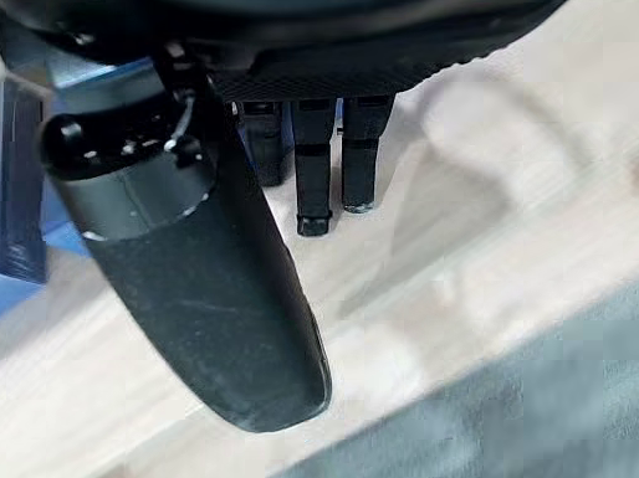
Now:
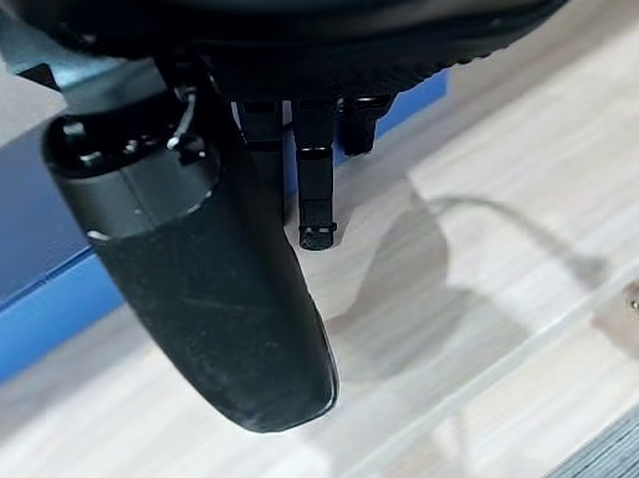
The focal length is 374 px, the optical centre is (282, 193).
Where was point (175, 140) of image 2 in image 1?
on the gripper
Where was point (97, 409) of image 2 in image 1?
hidden
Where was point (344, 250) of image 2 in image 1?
[421, 89]
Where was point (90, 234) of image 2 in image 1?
on the gripper
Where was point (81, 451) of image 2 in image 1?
hidden
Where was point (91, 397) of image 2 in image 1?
hidden
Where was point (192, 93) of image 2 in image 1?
on the gripper
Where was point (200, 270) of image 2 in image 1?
on the gripper
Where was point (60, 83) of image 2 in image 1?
on the gripper
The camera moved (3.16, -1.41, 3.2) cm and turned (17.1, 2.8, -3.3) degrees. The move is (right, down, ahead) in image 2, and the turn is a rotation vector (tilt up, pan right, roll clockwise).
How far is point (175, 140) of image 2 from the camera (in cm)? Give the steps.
Same point in image 1: it moves with the camera, so can't triangulate
Depth by eye ≈ 4.5 cm
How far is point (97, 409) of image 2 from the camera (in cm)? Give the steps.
Same point in image 1: hidden, so can't triangulate
Depth by eye ≈ 14.8 cm
